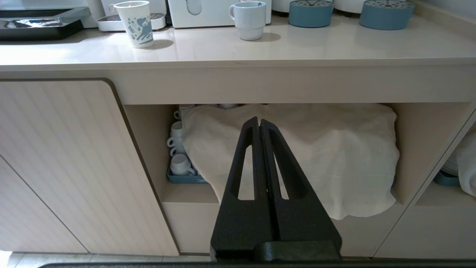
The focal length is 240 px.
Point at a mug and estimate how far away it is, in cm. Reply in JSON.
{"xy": [180, 165], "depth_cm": 86.5}
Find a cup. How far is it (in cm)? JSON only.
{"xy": [247, 11], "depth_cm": 55.3}
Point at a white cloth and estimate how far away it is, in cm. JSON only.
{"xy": [339, 135], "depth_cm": 75.8}
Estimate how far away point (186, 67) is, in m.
0.52
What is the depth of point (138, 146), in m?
0.67
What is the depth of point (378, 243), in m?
0.96
